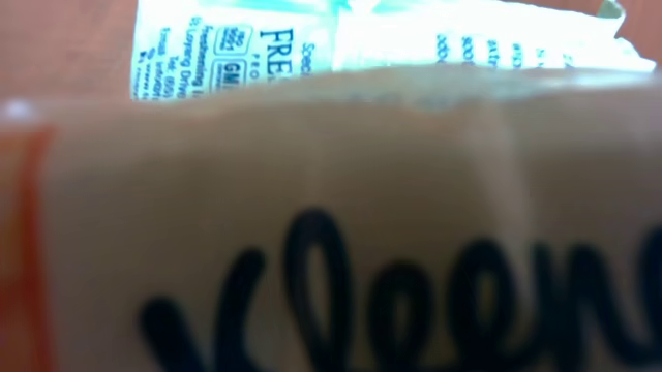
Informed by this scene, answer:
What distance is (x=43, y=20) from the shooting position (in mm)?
233

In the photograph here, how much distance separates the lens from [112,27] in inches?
9.48

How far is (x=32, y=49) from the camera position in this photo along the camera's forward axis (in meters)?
0.231

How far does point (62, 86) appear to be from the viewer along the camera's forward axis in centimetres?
23.4

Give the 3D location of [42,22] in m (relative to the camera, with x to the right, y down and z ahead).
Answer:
(-0.202, -0.115, 0.233)

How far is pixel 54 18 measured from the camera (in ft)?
0.768

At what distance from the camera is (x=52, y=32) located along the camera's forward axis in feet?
0.766

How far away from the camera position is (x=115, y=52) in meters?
0.241

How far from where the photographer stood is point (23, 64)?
23.0 cm

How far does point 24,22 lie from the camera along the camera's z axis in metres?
0.231
